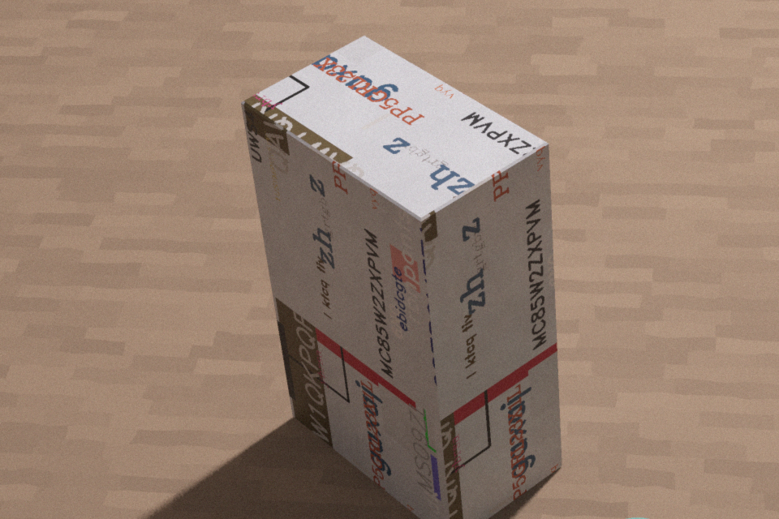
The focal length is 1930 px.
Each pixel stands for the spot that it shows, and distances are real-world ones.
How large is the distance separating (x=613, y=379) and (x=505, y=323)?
0.416 ft

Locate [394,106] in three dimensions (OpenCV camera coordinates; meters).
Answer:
(0.002, -0.057, 0.721)

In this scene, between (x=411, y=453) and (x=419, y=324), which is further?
(x=411, y=453)

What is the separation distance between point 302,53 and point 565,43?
0.14 meters

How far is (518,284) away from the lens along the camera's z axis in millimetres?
724

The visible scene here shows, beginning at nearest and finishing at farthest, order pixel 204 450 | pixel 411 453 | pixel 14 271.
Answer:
pixel 411 453
pixel 204 450
pixel 14 271

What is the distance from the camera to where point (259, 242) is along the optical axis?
0.94 meters

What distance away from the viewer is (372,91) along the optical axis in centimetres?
73.0

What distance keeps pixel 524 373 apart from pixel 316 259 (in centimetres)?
9.2

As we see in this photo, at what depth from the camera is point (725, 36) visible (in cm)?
103.6

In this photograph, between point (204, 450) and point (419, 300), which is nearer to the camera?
point (419, 300)

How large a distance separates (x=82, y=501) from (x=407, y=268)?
206 mm

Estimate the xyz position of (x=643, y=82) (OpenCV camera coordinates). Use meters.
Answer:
(0.133, -0.093, 1.010)

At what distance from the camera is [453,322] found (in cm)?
70.7

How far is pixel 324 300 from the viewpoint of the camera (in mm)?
758

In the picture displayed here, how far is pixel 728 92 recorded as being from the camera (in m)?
1.00

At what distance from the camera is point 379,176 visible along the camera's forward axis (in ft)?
2.26
